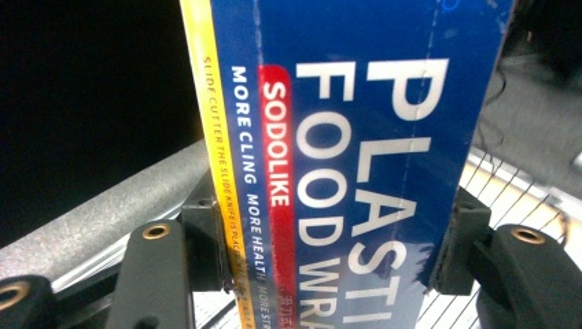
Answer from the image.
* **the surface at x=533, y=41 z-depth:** 61.1 inches
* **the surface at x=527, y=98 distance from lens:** 54.7 inches
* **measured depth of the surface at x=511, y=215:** 15.0 inches
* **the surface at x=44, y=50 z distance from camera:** 25.1 inches
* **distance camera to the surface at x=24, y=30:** 23.7 inches
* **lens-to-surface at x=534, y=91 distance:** 55.6 inches
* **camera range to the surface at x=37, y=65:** 25.4 inches
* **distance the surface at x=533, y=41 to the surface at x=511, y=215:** 66.5 inches
